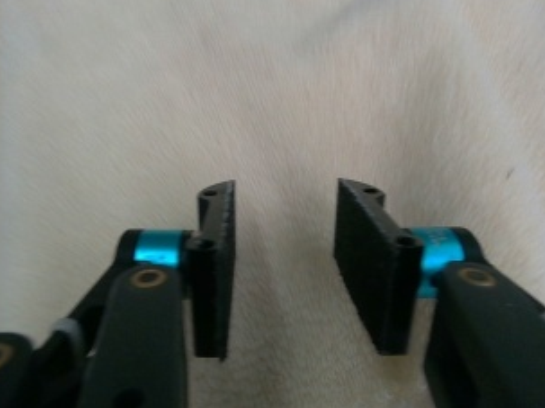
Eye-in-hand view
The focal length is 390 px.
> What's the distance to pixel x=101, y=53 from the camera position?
Roughly 7.0 in
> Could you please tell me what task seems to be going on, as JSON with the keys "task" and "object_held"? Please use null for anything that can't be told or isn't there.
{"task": null, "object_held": null}
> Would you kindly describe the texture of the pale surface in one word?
Fuzzy
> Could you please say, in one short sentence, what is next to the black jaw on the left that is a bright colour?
A shiny blue metallic part is next to the left jaw.
